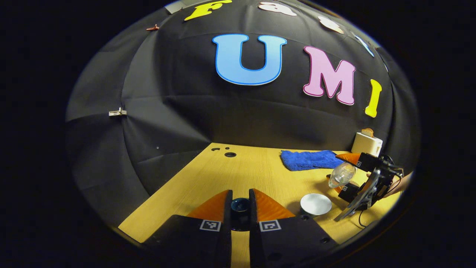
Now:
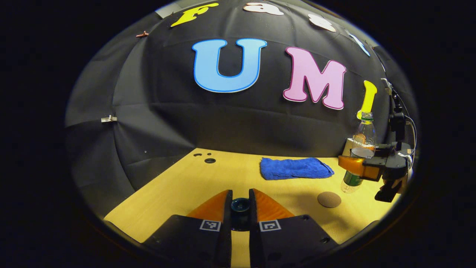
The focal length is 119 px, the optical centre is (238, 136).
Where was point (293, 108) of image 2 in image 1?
[312, 102]
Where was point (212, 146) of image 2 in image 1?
[229, 140]
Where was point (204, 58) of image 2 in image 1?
[226, 52]
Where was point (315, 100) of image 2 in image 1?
[330, 96]
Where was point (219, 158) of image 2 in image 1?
[239, 152]
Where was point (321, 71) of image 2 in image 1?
[335, 69]
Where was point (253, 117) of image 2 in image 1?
[274, 111]
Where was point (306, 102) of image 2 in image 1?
[322, 97]
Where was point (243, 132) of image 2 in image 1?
[264, 125]
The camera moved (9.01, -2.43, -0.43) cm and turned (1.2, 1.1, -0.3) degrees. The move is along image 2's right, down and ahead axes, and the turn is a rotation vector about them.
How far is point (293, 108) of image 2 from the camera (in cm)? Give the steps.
Same point in image 1: (312, 102)
Lens distortion: too large to triangulate
Depth by eye ~ 48.2 cm
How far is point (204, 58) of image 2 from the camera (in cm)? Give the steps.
Same point in image 1: (226, 52)
Lens distortion: too large to triangulate
Depth by eye ~ 40.8 cm
